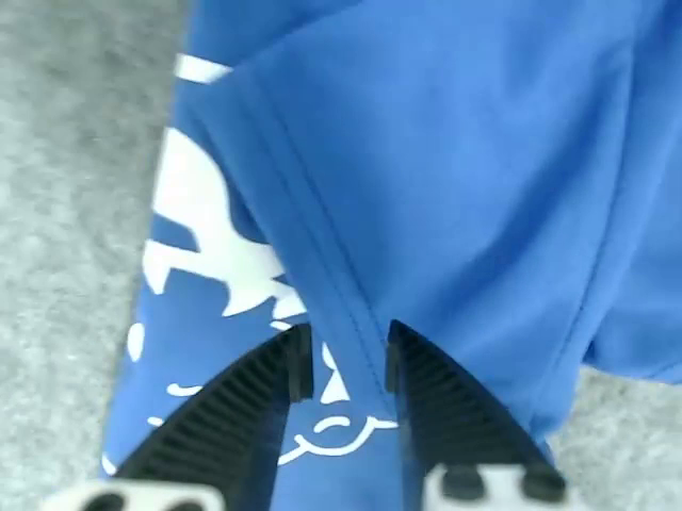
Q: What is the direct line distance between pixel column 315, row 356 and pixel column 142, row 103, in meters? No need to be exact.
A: 0.09 m.
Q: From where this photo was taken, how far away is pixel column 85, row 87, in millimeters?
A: 130 mm.
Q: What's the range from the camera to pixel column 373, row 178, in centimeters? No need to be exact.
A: 13 cm.
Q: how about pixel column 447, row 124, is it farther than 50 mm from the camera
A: Yes.
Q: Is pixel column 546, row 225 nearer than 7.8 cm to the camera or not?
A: No.
